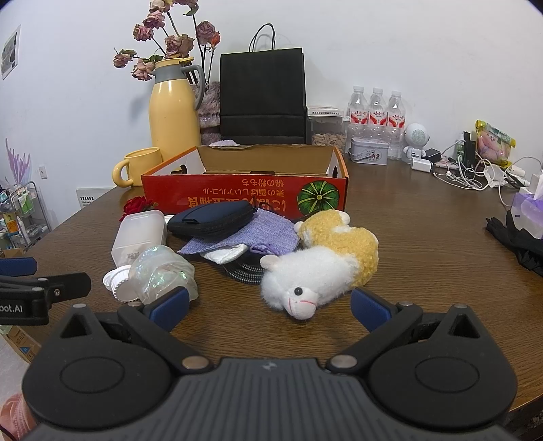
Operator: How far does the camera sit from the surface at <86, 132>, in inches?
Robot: 37.1 inches.
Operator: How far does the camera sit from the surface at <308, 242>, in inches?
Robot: 10.6 inches.
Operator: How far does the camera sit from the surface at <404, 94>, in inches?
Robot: 26.0 inches.
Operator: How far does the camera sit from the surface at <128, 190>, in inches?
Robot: 21.2 inches.
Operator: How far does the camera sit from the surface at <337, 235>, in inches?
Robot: 9.3 inches.
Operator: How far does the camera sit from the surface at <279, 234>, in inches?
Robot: 11.1 inches.
